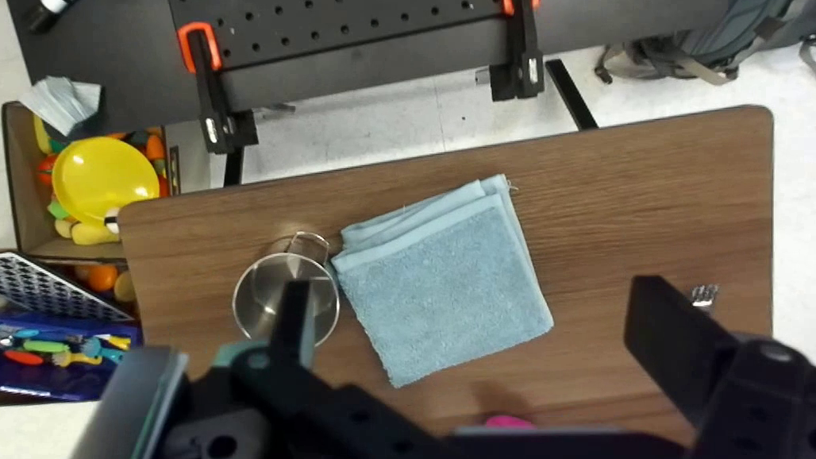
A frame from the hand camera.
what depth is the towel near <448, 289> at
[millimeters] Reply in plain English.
Relative to the camera, the towel near <448, 289> sits at a depth of 573 mm.

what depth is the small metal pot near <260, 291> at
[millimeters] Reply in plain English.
Relative to the camera, the small metal pot near <260, 291> sits at a depth of 591 mm.

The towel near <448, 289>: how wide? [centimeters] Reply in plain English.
In reality, the towel near <448, 289> is 18.0 cm wide.

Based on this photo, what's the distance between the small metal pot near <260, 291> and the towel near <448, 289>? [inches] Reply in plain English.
As the crow flies, the small metal pot near <260, 291> to the towel near <448, 289> is 7.4 in.

